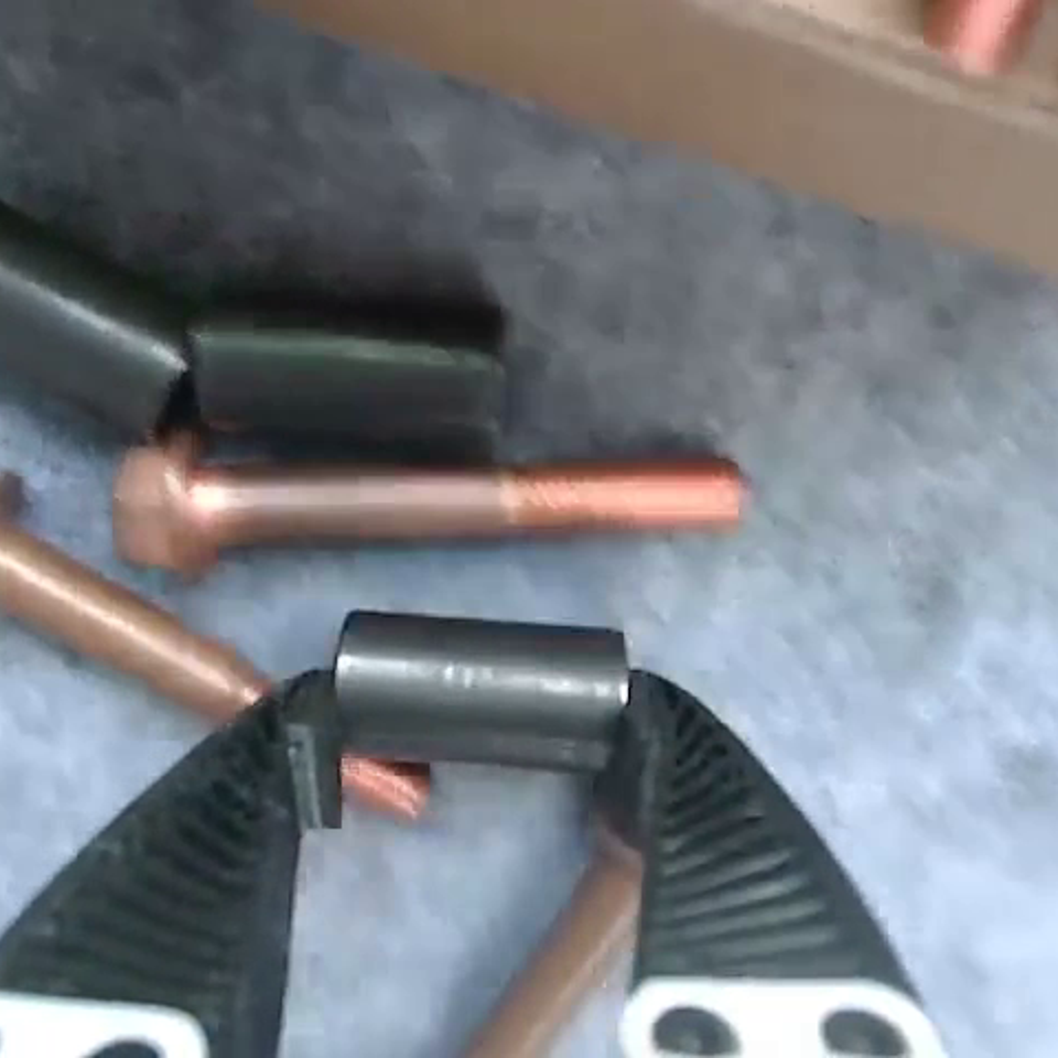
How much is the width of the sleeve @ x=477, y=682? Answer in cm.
1.6 centimetres.
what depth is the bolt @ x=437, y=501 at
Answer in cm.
12.0 centimetres.
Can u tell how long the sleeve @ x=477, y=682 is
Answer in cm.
3.3 centimetres.
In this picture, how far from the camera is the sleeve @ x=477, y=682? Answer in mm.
113 millimetres.
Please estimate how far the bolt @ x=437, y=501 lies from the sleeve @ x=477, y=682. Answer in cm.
2.2 centimetres.
